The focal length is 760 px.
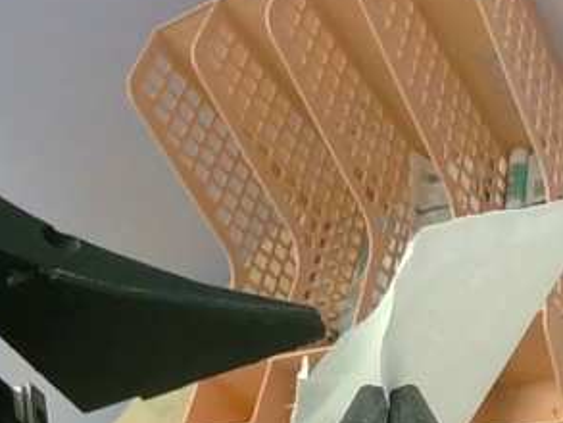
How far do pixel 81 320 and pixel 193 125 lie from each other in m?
0.561

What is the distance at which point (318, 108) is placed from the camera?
2.067ft

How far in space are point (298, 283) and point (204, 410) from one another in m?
0.140

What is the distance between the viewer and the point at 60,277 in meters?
0.187

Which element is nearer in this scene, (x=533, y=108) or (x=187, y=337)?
(x=187, y=337)

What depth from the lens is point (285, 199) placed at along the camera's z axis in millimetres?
707

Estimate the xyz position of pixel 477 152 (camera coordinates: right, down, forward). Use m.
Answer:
(0.174, -0.052, 0.668)

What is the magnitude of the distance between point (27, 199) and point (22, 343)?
26.04 inches

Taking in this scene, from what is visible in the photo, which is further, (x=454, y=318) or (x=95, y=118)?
(x=95, y=118)

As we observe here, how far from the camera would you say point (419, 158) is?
0.746 metres

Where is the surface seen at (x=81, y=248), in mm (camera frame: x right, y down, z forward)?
(-50, 10, 200)

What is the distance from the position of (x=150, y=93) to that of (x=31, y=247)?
1.796ft

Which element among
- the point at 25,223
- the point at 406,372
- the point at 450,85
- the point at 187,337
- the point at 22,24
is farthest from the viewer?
the point at 22,24

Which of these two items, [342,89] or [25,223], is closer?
[25,223]

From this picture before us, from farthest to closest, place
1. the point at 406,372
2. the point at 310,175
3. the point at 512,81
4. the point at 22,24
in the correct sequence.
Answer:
1. the point at 22,24
2. the point at 310,175
3. the point at 512,81
4. the point at 406,372

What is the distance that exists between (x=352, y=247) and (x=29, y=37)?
0.375 m

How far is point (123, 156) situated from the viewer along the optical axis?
872 millimetres

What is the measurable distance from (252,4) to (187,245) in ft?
1.099

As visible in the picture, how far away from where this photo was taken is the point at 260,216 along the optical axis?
0.789m

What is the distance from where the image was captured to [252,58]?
2.342ft

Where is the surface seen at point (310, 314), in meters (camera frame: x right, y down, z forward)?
(0.009, 0.030, 0.222)

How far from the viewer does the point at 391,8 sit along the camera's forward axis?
0.596 meters

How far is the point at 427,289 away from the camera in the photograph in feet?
0.538
